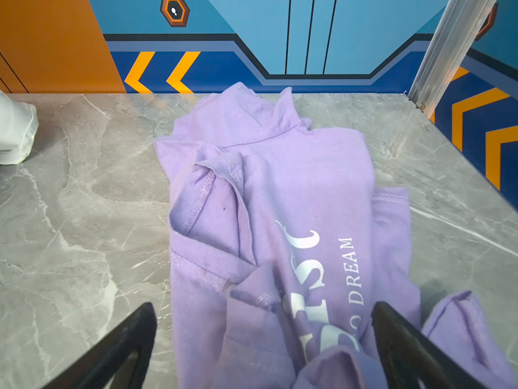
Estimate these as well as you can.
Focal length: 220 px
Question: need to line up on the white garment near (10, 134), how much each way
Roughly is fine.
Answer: Left 298mm / up 24mm

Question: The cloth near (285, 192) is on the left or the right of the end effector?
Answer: Right

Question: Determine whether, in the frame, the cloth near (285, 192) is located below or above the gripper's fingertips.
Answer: Above

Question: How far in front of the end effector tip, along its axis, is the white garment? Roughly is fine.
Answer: About 200mm

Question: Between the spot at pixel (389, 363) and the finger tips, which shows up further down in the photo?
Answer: The spot at pixel (389, 363)

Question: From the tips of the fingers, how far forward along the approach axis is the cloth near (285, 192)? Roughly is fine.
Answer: About 130mm

